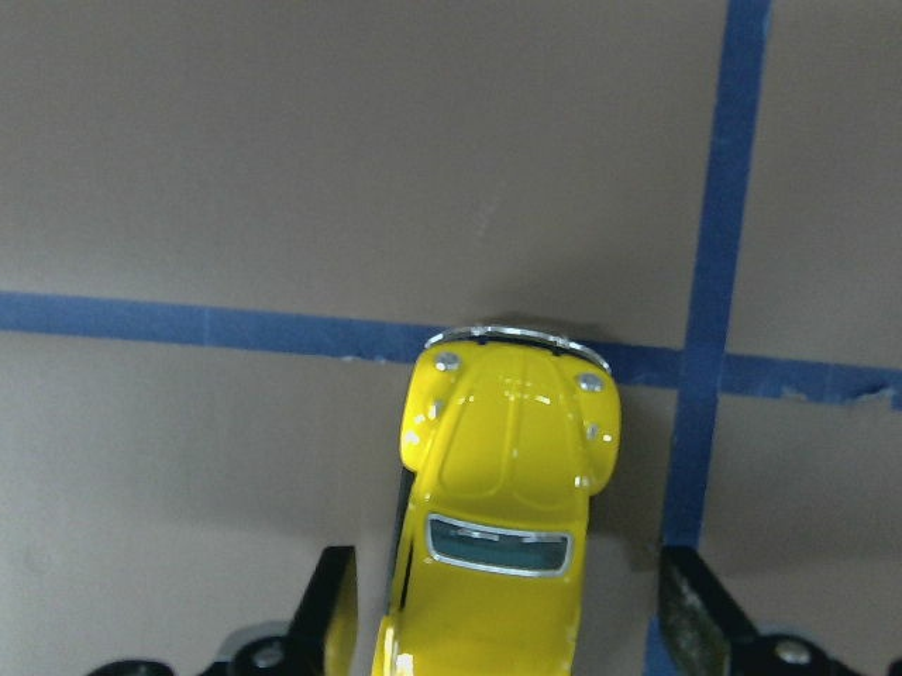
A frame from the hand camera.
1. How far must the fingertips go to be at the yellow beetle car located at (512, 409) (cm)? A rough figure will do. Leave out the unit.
5
